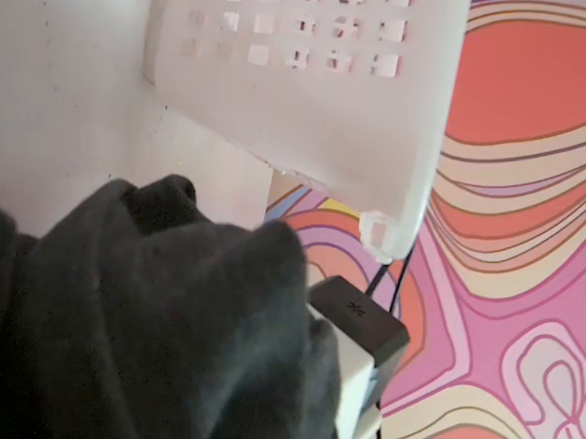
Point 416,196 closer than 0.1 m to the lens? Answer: nope
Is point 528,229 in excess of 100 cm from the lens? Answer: nope
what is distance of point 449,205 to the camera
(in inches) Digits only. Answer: 31.1
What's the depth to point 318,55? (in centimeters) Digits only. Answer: 17.8
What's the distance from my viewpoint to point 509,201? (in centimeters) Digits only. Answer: 78.6
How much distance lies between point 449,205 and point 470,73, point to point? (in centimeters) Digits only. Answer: 16.8
